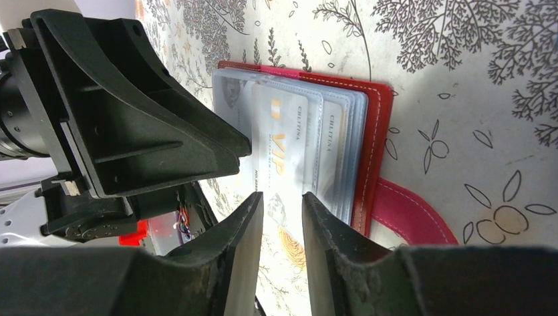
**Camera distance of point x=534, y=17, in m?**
0.078 m

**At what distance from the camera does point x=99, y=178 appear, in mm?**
163 mm

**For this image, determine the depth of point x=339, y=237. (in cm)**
8.5 cm

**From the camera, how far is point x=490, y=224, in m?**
0.096 m

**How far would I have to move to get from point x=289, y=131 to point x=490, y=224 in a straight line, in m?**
0.097 m

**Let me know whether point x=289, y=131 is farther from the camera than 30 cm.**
No

